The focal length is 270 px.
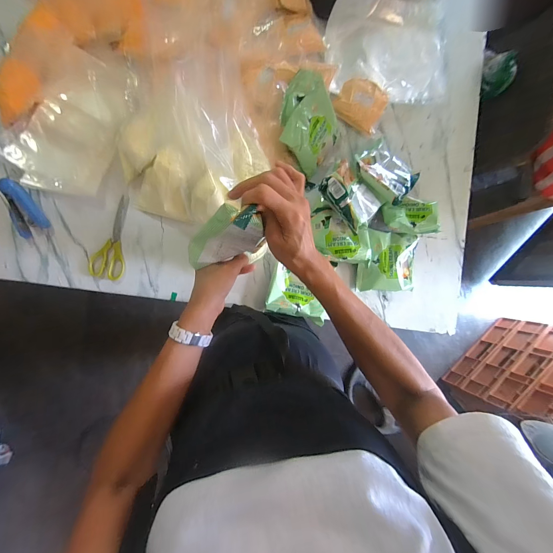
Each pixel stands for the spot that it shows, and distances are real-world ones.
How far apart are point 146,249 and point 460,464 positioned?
0.612 metres

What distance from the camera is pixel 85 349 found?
3.956 ft

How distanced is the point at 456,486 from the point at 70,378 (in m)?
1.432

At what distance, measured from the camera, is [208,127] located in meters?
0.478

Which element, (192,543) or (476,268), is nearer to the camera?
(192,543)

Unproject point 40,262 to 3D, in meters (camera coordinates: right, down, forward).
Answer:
(-0.506, -0.031, 0.549)

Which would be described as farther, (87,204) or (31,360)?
(31,360)

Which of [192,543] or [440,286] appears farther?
[440,286]

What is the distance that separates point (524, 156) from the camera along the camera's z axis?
132.6 cm

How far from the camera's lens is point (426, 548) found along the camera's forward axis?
0.163m

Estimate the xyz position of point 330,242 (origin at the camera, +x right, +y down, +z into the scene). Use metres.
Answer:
(0.119, -0.078, 0.602)

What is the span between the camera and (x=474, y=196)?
1.758m

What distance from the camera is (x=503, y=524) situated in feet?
0.613

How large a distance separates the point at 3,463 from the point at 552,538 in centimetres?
167.2

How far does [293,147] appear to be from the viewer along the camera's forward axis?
22.76 inches

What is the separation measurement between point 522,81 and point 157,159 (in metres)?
1.650

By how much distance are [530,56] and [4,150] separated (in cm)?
189.8

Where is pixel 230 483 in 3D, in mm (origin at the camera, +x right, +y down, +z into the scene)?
(-33, 146, 191)

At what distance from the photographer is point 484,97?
4.757 ft

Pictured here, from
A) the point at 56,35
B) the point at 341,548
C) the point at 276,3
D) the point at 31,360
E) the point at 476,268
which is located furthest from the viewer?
the point at 476,268

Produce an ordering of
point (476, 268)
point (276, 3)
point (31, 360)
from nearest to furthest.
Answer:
point (276, 3), point (31, 360), point (476, 268)

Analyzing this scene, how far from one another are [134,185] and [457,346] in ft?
5.426

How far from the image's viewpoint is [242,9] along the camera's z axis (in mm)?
551
